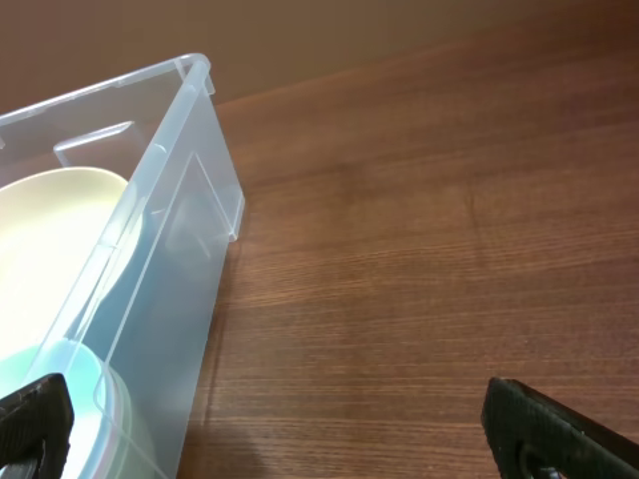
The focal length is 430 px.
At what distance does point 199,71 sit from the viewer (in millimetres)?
319

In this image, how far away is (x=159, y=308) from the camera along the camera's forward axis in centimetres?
23.2

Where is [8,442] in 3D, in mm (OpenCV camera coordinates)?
(-53, 34, 69)

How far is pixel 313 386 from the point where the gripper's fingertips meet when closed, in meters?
0.173

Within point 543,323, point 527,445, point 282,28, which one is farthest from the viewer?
point 282,28

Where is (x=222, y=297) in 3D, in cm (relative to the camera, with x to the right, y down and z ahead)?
(-7.6, 4.5, 33.3)

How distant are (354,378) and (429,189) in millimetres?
177

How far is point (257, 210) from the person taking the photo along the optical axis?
0.404 m

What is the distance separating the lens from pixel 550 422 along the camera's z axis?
3.02 inches

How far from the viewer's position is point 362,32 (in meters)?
0.564

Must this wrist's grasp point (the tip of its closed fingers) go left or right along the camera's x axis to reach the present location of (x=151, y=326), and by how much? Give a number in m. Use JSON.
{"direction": "left", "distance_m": 0.082}

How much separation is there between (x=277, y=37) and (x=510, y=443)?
22.87 inches

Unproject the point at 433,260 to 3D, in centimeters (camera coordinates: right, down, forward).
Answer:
(7.8, 1.4, 30.7)

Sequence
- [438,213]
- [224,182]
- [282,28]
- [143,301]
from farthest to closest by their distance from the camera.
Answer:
[282,28]
[224,182]
[438,213]
[143,301]

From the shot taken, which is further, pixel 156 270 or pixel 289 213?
pixel 289 213

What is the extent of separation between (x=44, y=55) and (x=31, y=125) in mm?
283

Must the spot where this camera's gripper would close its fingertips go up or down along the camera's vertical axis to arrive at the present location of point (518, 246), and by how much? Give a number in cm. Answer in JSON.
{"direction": "up", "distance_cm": 3.0}

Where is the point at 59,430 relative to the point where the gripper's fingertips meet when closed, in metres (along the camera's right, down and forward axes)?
(-0.047, 0.005, -0.010)

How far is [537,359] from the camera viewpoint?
0.239 m

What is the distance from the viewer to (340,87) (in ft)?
1.795

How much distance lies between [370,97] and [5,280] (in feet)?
1.366

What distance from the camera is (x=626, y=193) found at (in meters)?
0.307

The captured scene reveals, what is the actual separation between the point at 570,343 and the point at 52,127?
0.444 metres

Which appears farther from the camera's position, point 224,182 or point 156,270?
point 224,182

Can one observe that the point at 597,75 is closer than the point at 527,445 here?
No

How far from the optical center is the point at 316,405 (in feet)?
0.822

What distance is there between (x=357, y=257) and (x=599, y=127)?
228 mm
